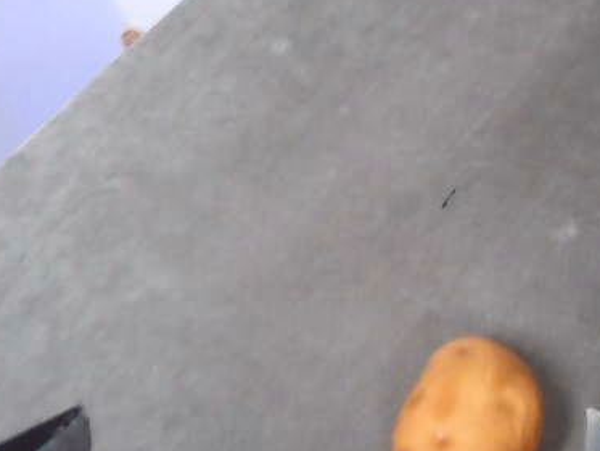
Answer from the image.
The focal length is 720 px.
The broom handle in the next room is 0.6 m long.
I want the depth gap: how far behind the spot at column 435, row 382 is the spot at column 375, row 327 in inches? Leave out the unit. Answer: 3
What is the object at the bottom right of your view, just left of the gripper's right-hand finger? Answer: It looks like a potato.
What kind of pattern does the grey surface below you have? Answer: Mottled, with faint pale patches
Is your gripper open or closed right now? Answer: Your gripper is open, with its fingers far apart.
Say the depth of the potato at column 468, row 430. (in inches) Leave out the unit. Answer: 12
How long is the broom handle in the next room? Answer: 0.6 m
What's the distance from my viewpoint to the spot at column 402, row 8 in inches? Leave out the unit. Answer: 22
